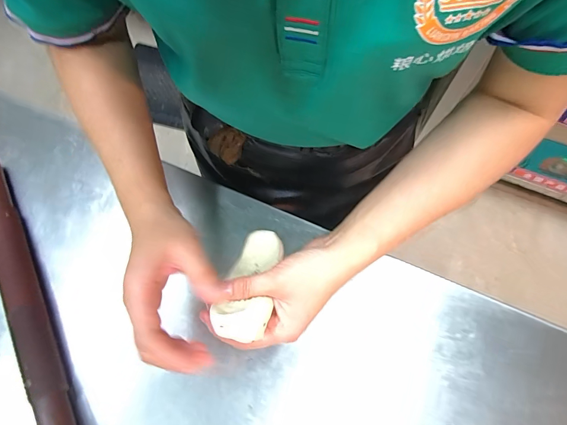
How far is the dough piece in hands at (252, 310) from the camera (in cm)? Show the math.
Edge pixels: (271, 231), (230, 340)
Actual size ≈ 11.3 cm
Size in the image = √((271 − 230)² + (340 − 231)²) = 116 px
Focal length ≈ 340 px
Depth = focal length × actual size / size in the image = 340 × 11.3 / 116 = 33.1 cm
